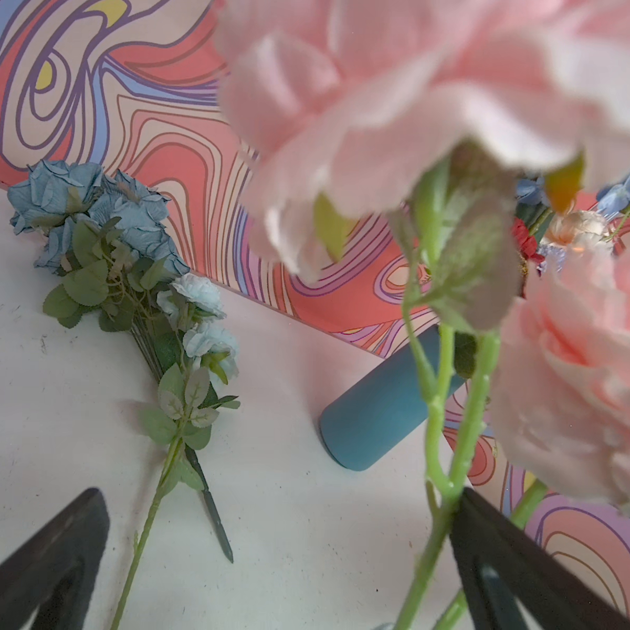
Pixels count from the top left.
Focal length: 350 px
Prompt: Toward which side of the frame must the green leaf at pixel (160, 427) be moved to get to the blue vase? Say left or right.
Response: Right

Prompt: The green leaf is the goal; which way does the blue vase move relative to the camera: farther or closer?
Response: Closer

